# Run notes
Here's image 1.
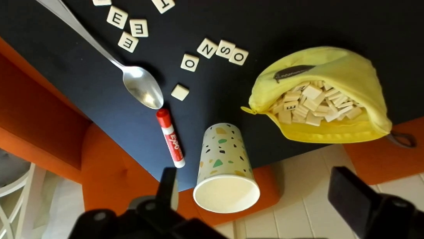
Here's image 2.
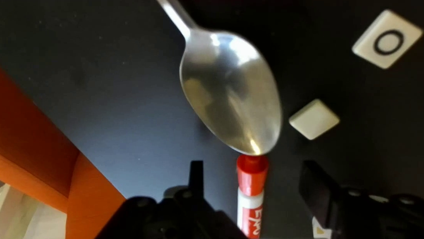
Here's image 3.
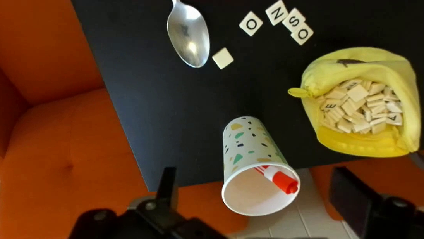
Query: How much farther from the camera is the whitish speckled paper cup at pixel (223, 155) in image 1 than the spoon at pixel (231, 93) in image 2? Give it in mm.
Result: 240
